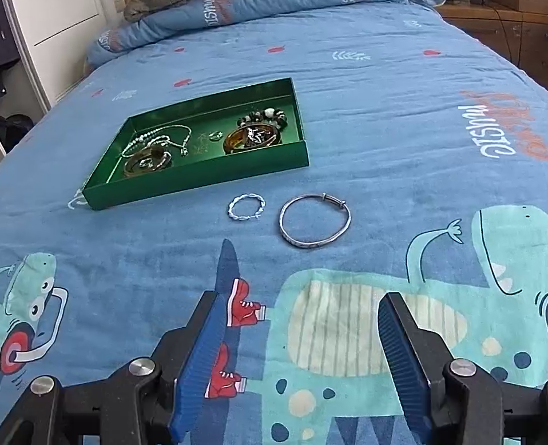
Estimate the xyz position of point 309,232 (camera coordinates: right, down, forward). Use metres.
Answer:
(0.033, 0.009, 0.331)

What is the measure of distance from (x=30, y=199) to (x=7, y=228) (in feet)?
0.239

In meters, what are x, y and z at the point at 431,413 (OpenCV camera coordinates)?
(0.035, 0.044, 0.066)

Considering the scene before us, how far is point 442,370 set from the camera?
74 millimetres

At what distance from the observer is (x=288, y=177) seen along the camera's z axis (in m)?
0.397

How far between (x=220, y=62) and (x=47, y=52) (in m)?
1.199

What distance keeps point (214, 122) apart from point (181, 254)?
278 millimetres

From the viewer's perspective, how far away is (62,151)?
2.144ft

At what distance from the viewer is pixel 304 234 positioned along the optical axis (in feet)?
1.085

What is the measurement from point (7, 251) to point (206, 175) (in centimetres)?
35.5

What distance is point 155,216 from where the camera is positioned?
39.9cm

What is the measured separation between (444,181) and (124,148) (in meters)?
0.490

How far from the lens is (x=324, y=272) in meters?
0.294

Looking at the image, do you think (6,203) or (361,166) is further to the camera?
(6,203)

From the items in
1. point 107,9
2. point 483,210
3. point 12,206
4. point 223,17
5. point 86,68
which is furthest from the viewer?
point 107,9

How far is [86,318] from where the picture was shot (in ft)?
1.042

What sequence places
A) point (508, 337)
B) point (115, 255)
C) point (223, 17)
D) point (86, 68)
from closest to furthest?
point (508, 337) < point (115, 255) < point (223, 17) < point (86, 68)

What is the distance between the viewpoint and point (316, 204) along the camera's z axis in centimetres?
35.6

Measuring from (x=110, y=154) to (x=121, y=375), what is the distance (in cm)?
50.1

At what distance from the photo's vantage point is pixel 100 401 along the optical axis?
70 mm

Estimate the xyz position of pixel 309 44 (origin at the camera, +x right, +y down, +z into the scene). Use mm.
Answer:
(84, -453, 814)

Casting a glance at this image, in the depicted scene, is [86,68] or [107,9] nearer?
[86,68]

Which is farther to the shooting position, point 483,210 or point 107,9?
point 107,9
